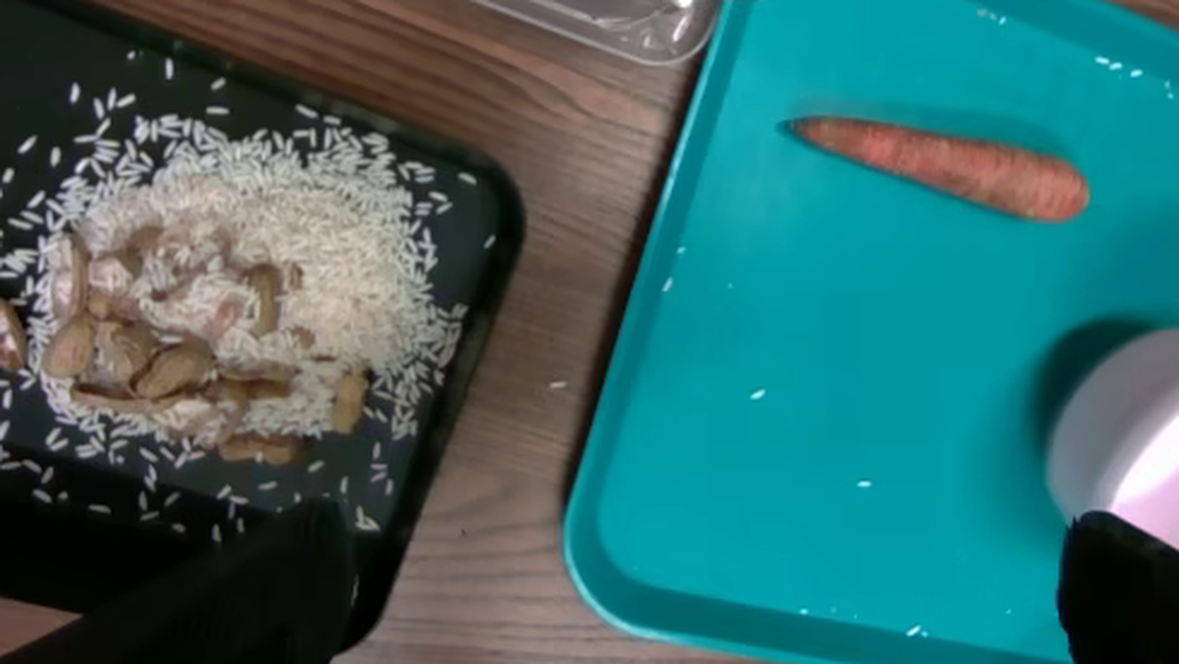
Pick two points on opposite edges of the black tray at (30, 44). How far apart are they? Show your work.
Physical size ≈ 19.7 cm
Opposite edges: (44, 602), (243, 65)
Size in pixels = sqrt((243 - 44)^2 + (602 - 65)^2) = 573 px
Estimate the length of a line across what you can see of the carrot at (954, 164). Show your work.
Physical size ≈ 12.4 cm
Opposite edges: (792, 121), (1085, 199)
Size in pixels = sqrt((1085 - 792)^2 + (199 - 121)^2) = 303 px
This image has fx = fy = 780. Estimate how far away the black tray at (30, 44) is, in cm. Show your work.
Distance from the camera = focal length * physical size / size in pixels = 780 * 19.7 / 573 = 26.8 cm
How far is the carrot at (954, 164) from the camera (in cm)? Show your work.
Distance from the camera = focal length * physical size / size in pixels = 780 * 12.4 / 303 = 31.9 cm
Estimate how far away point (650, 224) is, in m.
0.308
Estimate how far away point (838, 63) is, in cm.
31.1
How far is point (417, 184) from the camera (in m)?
0.284
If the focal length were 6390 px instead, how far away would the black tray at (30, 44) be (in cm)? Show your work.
Distance from the camera = focal length * physical size / size in pixels = 6390 * 19.7 / 573 = 219.7 cm
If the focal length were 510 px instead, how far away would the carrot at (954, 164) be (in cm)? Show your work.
Distance from the camera = focal length * physical size / size in pixels = 510 * 12.4 / 303 = 20.9 cm
